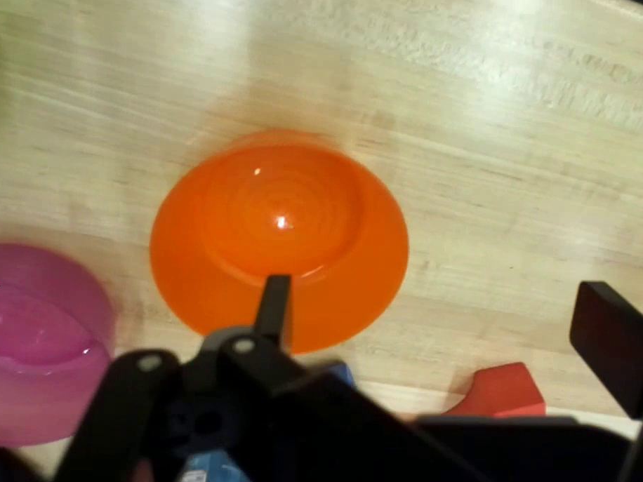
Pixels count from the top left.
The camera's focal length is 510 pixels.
(1) Is the desk at (522, 177) nearer the camera than pixel (268, 16) is? Return a boolean.
Solution: false
(2) Is the orange bowl at (283, 219) nearer the camera than pixel (376, 410) is? Return a boolean.
Solution: false
(3) Estimate the distance between the camera and the pink bowl at (17, 325). (Unit: meters) Tell me briefly.
Solution: 0.294 m, roughly.
(4) Say the depth of pixel (468, 13). (Unit: meters) Tell me briefly.
Solution: The depth is 0.232 m.
(5) Along the viewing direction, how far away is pixel (596, 184), in meters? Tell me briefly.
Solution: Depth: 0.283 m.
